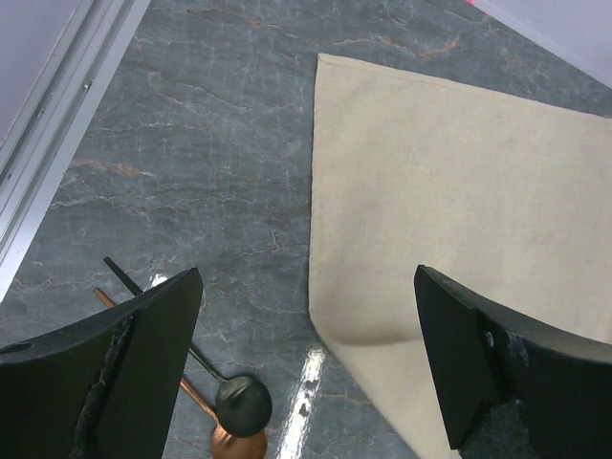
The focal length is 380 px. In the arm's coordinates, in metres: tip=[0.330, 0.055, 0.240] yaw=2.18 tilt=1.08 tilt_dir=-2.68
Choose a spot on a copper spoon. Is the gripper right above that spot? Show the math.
Copper spoon: at (258, 442)
Going straight down, the gripper lands at: (245, 290)
Gap right in the picture: about 0.013 m
Gap up in the picture: about -0.133 m
Picture right, in the arm's axes = (cos(yaw), sin(yaw)) = (cos(2.18), sin(2.18)) = (-0.572, 0.820)
Picture up, in the arm's axes = (-sin(yaw), cos(yaw)) = (-0.820, -0.572)
Move = gap right * picture right + gap up * picture up = 0.013 * (-0.572, 0.820) + (-0.133) * (-0.820, -0.572) = (0.102, 0.087) m
Goal = tip + move = (0.330, 0.055) + (0.102, 0.087) = (0.432, 0.142) m
Distance to move = sqrt(0.102^2 + 0.087^2) = 0.134 m
Lined up (within 0.02 m)? 0.134 >= 0.02, so no
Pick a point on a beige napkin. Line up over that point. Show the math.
Beige napkin: at (481, 185)
Going straight down, the gripper lands at: (245, 290)
Gap right in the picture: about 0.285 m
Gap up in the picture: about 0.129 m
Picture right, in the arm's axes = (cos(yaw), sin(yaw)) = (cos(2.18), sin(2.18)) = (-0.572, 0.820)
Picture up, in the arm's axes = (-sin(yaw), cos(yaw)) = (-0.820, -0.572)
Move = gap right * picture right + gap up * picture up = 0.285 * (-0.572, 0.820) + 0.129 * (-0.820, -0.572) = (-0.269, 0.160) m
Goal = tip + move = (0.330, 0.055) + (-0.269, 0.160) = (0.061, 0.215) m
Distance to move = sqrt((-0.269)^2 + 0.160^2) = 0.313 m
Lined up to begin with (within 0.02 m)? 0.313 >= 0.02, so no
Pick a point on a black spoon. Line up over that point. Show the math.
Black spoon: at (243, 402)
Going straight down, the gripper lands at: (245, 290)
Gap right in the picture: about -0.001 m
Gap up in the picture: about -0.099 m
Picture right, in the arm's axes = (cos(yaw), sin(yaw)) = (cos(2.18), sin(2.18)) = (-0.572, 0.820)
Picture up, in the arm's axes = (-sin(yaw), cos(yaw)) = (-0.820, -0.572)
Move = gap right * picture right + gap up * picture up = -0.001 * (-0.572, 0.820) + (-0.099) * (-0.820, -0.572) = (0.082, 0.056) m
Goal = tip + move = (0.330, 0.055) + (0.082, 0.056) = (0.412, 0.111) m
Distance to move = sqrt(0.082^2 + 0.056^2) = 0.099 m
Lined up to begin with (within 0.02 m)? 0.099 >= 0.02, so no
